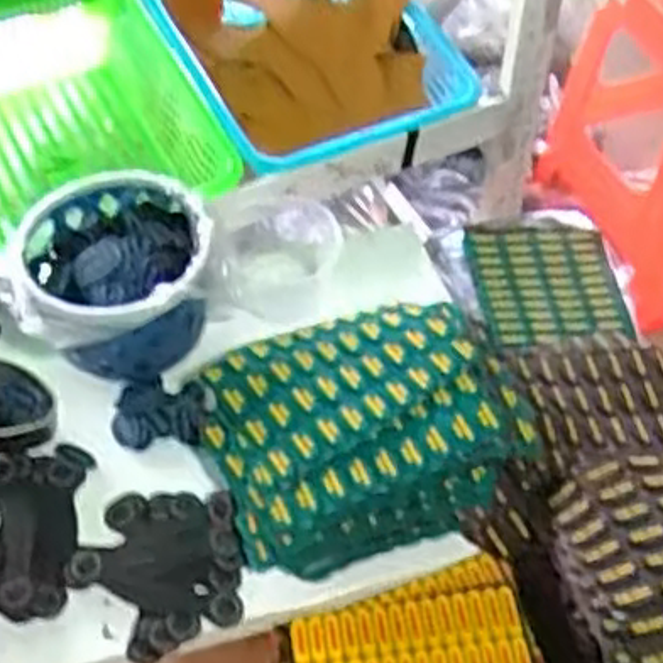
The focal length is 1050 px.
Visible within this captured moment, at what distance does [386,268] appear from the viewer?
107.2 centimetres

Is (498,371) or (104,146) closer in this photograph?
(498,371)

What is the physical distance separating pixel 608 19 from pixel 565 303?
65.1 centimetres

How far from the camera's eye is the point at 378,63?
1.293m

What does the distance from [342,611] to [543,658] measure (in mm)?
160

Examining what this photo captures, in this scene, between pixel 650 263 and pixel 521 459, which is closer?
pixel 521 459

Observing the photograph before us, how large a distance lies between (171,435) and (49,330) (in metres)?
0.142

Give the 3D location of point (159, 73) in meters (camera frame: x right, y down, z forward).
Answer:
(-0.206, -0.310, 1.261)

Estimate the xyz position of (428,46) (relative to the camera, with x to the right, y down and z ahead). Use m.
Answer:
(0.118, -0.347, 1.276)

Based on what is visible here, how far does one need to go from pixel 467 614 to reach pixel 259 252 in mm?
424

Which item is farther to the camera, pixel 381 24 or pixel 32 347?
pixel 381 24

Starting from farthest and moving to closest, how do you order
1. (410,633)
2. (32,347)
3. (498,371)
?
(32,347) → (498,371) → (410,633)

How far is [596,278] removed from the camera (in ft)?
3.425

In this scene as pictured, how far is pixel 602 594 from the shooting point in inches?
28.80

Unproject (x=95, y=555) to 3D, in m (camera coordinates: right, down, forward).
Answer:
(-0.191, 0.181, 0.855)

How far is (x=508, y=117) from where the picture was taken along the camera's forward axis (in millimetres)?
1185

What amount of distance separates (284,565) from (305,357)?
177 millimetres

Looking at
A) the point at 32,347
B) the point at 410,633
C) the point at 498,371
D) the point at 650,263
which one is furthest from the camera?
the point at 650,263

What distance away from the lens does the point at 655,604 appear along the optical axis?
71.6 cm

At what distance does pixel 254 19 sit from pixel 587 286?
567 millimetres

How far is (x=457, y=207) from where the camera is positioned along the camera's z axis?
1.697 meters

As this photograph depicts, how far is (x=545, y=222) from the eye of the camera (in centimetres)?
109.0

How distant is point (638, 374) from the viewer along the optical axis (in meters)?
0.950
